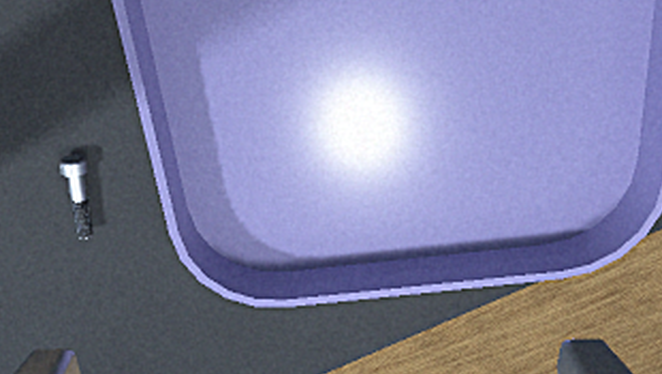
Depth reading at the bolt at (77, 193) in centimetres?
38.0 cm.

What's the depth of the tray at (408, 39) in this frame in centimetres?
35.7 cm.

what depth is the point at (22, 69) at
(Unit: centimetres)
36.0 cm.

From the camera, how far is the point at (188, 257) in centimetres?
37.5 cm.

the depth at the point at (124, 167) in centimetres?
38.7 cm.

